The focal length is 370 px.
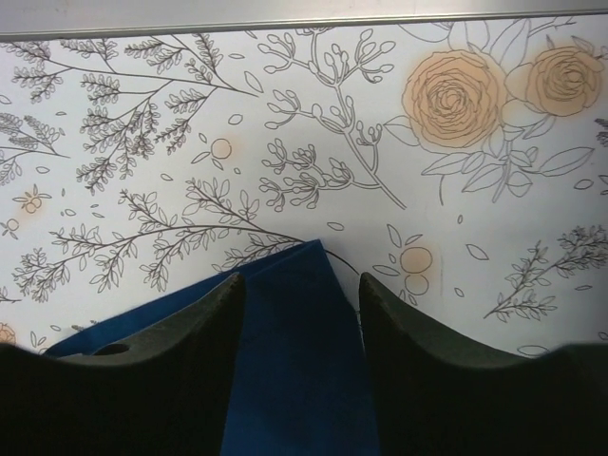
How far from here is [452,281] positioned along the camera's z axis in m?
0.151

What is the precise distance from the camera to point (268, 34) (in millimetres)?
154

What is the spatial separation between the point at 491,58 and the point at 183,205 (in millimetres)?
139

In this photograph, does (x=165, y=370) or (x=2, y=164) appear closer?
(x=165, y=370)

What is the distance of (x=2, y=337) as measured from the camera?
17.9 cm

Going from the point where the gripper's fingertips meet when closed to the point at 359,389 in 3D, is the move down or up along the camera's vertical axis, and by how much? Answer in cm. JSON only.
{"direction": "down", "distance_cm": 4.8}

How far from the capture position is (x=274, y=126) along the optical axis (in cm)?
15.6

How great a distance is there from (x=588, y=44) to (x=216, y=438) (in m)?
0.187

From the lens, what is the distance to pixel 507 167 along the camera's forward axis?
0.146 metres

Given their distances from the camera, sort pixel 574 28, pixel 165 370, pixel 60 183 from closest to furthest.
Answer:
pixel 165 370 < pixel 574 28 < pixel 60 183

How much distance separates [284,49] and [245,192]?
6.1 cm

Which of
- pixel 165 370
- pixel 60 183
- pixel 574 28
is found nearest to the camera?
pixel 165 370

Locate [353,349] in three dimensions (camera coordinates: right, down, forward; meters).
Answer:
(0.021, 0.049, 0.158)

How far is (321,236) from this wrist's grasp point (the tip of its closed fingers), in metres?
0.021

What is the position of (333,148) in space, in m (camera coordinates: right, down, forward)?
(0.012, -0.034, 0.154)

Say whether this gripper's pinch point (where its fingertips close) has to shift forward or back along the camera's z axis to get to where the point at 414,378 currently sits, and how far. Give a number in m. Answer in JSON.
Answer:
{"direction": "back", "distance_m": 0.079}

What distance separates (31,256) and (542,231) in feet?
0.737

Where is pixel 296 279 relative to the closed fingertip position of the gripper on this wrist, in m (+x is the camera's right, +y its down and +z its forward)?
(-0.002, 0.001, 0.006)

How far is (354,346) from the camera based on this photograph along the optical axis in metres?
0.157

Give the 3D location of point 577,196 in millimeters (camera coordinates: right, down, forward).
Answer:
(106, -14, 143)

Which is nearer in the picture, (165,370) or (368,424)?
(165,370)

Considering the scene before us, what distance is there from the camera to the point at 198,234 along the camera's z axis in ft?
0.536

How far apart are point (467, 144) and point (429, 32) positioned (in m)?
0.047

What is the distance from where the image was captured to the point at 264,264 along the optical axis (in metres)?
0.160

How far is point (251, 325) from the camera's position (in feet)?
0.519

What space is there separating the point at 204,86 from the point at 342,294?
10.6 centimetres

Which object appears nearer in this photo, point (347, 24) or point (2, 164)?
point (347, 24)
